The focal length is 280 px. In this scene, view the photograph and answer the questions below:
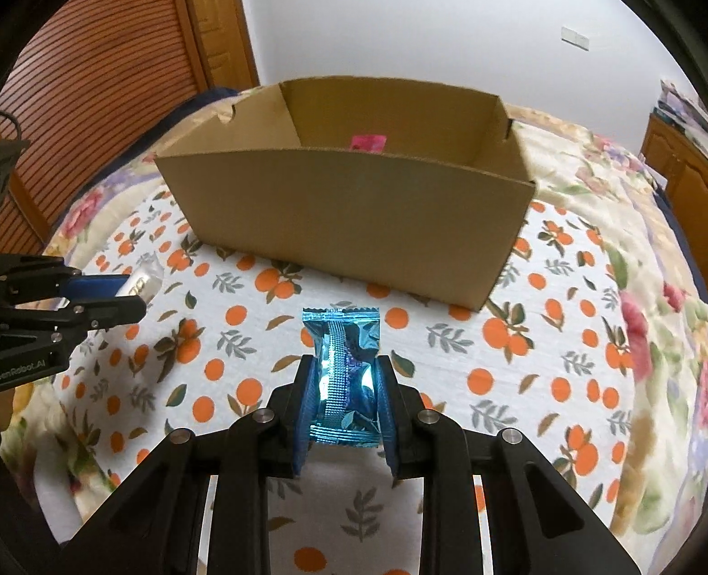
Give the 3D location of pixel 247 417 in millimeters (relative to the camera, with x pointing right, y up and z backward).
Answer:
(-33, -40, -75)

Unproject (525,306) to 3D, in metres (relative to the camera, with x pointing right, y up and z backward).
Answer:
(0.153, -0.016, -0.213)

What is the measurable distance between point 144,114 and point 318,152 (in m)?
0.827

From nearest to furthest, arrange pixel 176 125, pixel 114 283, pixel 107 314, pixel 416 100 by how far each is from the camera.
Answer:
1. pixel 107 314
2. pixel 114 283
3. pixel 416 100
4. pixel 176 125

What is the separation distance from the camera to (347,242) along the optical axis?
0.660 ft

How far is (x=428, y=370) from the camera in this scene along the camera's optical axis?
0.188 metres

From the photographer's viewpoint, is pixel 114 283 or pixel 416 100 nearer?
pixel 114 283

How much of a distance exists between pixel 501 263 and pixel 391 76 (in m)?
1.660

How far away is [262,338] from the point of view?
21.1 centimetres

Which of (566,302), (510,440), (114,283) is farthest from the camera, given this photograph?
(566,302)

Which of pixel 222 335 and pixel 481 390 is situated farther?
pixel 222 335

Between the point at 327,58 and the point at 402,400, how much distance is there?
6.191ft

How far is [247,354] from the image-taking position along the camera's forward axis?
7.99 inches

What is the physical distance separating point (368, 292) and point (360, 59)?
1.689 m

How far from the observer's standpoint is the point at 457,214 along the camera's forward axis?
0.483 ft

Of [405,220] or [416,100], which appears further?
[416,100]

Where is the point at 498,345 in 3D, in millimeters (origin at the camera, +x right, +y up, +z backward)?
(114, -45, -194)

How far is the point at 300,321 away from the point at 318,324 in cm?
9.7

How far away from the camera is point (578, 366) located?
173 mm

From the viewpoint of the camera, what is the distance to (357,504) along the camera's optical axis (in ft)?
0.442

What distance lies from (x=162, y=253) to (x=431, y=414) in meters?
0.345

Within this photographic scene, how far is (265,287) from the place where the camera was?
0.797ft

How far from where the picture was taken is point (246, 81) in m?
1.385
